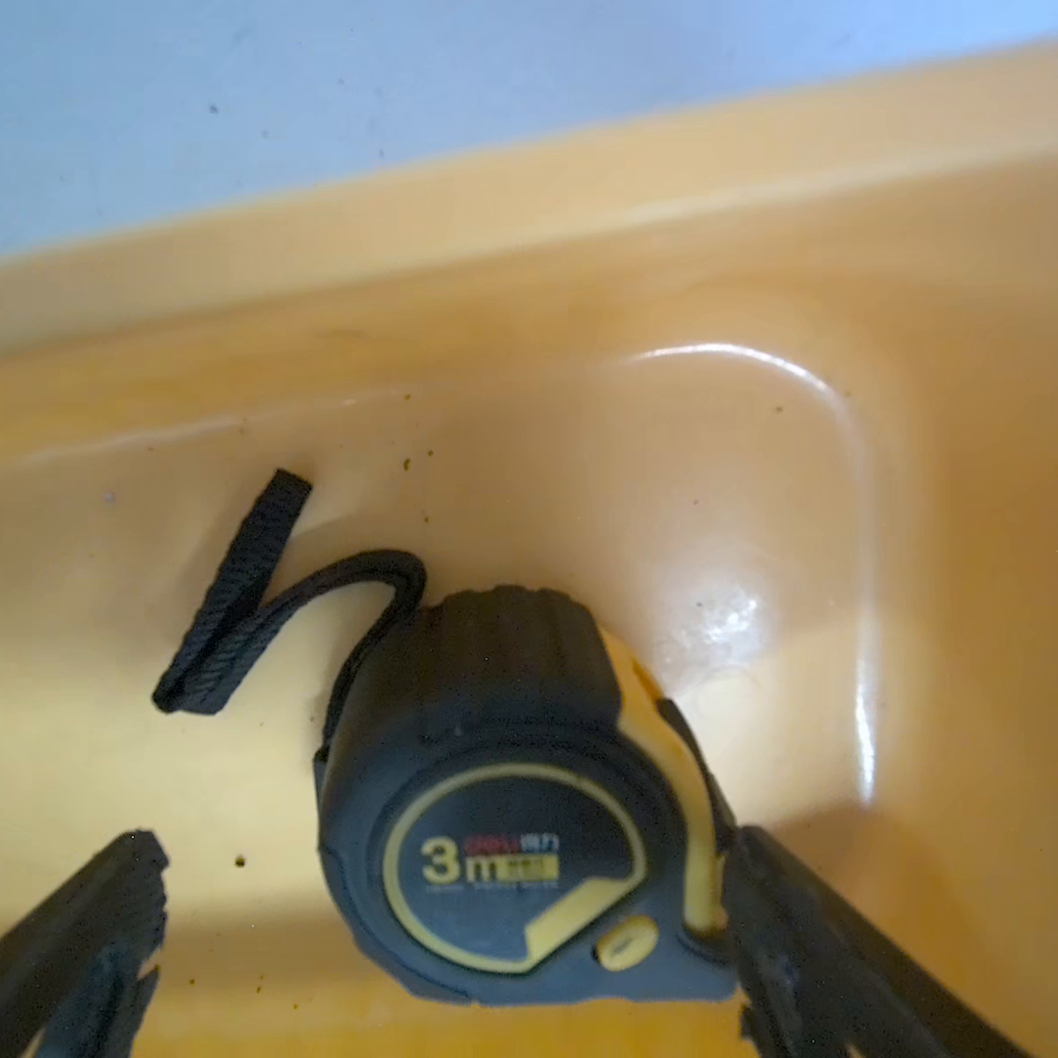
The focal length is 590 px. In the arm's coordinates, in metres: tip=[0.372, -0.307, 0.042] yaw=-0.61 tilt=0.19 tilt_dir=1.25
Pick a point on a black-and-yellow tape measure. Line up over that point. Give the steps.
Black-and-yellow tape measure: pixel (540, 857)
Spot straight below the gripper: (445, 858)
Offset right in the image ≈ 0.014 m
Offset up in the image ≈ 0.008 m
Image right, in the arm's axes = (cos(yaw), sin(yaw)) = (cos(-0.61), sin(-0.61)) = (0.820, -0.573)
Image up, in the arm's axes = (-sin(yaw), cos(yaw)) = (0.573, 0.820)
Move = offset right × image right + offset up × image up = 0.014 × (0.820, -0.573) + 0.008 × (0.573, 0.820) = (0.016, -0.001) m
Goal = tip + move = (0.372, -0.307) + (0.016, -0.001) = (0.388, -0.308) m
Length of the move = √(0.016² + (-0.001)²) = 0.016 m
Lined up already (within 0.02 m)? 0.016 < 0.02, so yes
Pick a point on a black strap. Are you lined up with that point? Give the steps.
Black strap: pixel (234, 629)
Spot straight below the gripper: (445, 858)
Offset right in the image ≈ -0.042 m
Offset up in the image ≈ 0.025 m
Image right, in the arm's axes = (cos(yaw), sin(yaw)) = (cos(-0.61), sin(-0.61)) = (0.820, -0.573)
Image up, in the arm's axes = (-sin(yaw), cos(yaw)) = (0.573, 0.820)
Move = offset right × image right + offset up × image up = -0.042 × (0.820, -0.573) + 0.025 × (0.573, 0.820) = (-0.020, 0.045) m
Goal = tip + move = (0.372, -0.307) + (-0.020, 0.045) = (0.352, -0.262) m
Length of the move = √((-0.020)² + 0.045²) = 0.049 m
Lined up (within 0.02 m)? 0.049 ≥ 0.02, so no
